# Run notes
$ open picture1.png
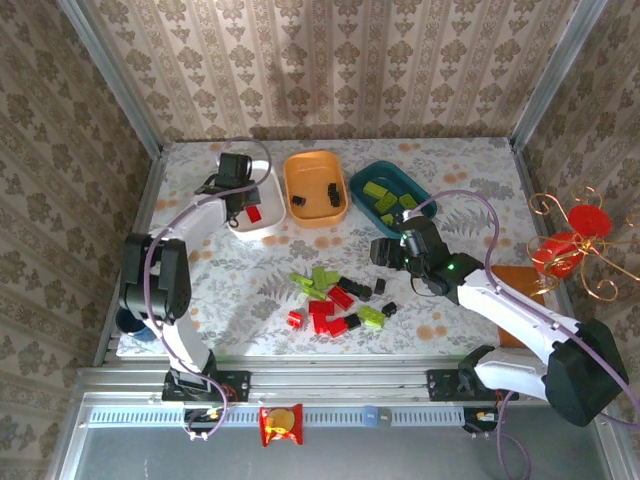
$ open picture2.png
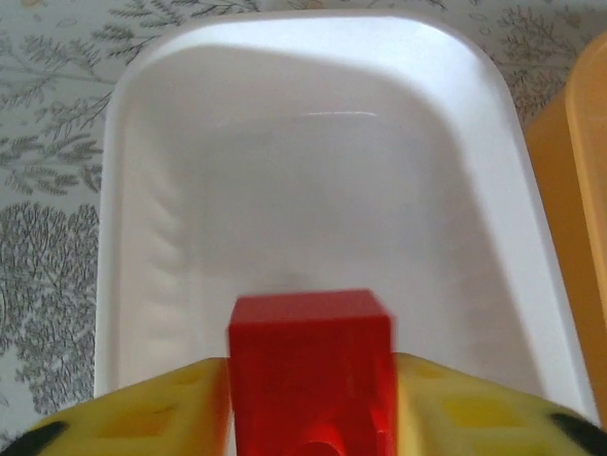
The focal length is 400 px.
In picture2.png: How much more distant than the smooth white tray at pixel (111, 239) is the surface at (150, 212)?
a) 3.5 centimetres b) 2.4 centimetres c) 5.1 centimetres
a)
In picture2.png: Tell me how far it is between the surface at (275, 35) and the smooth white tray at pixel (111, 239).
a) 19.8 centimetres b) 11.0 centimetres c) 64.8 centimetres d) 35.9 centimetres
b)
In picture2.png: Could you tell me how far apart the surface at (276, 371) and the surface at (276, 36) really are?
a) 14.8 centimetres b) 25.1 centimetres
a)
